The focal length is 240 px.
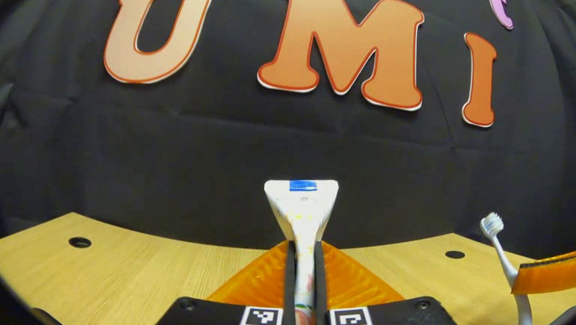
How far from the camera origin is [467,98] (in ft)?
1.72

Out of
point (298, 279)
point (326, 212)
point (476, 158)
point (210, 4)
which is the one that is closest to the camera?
point (298, 279)

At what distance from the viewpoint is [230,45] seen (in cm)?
44.7

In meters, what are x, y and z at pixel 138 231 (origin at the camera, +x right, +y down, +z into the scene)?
(-0.379, 0.208, 0.500)

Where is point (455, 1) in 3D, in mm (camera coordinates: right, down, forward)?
(579, -614, 481)

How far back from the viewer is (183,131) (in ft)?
1.54

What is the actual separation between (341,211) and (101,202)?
0.61 metres

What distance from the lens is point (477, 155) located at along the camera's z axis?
0.57 meters

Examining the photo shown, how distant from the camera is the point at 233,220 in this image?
0.52 meters

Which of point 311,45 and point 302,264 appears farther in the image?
point 311,45

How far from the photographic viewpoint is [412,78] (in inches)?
19.58

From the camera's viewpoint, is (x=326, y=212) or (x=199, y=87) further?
(x=199, y=87)

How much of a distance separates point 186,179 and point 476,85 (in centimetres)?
84.1

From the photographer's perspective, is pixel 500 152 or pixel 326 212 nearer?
pixel 326 212

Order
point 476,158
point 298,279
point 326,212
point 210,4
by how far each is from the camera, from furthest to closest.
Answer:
1. point 476,158
2. point 210,4
3. point 326,212
4. point 298,279

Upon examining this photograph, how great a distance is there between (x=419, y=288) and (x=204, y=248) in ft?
1.66

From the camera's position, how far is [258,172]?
1.654 ft

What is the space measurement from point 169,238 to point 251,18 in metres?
0.62

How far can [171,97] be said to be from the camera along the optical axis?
0.46m

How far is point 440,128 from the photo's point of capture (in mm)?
534

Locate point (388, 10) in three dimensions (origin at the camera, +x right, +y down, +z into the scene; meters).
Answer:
(0.261, -0.446, 0.462)

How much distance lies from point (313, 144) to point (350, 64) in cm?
22.0

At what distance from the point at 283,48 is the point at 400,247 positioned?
651mm
